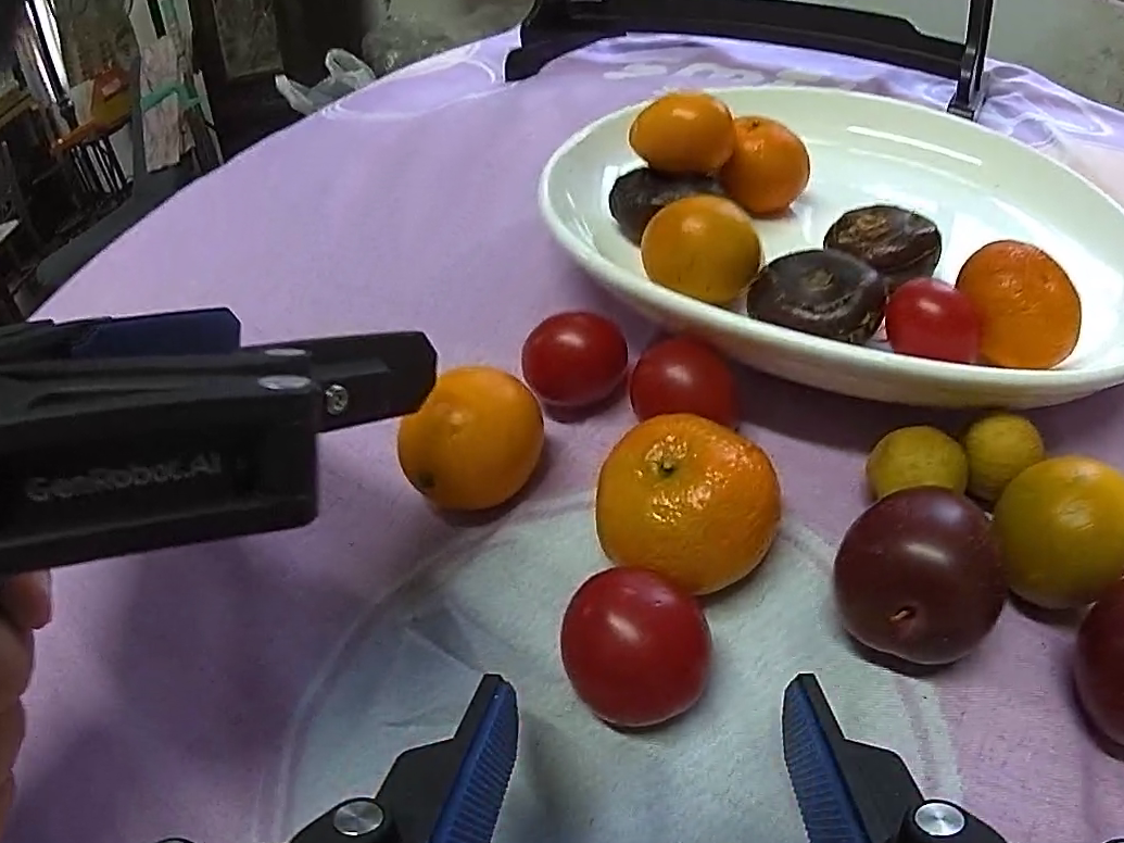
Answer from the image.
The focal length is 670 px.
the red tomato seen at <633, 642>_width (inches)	1.2
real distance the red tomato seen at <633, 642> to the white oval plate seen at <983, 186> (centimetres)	28.9
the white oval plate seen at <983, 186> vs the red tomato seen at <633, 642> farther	white oval plate
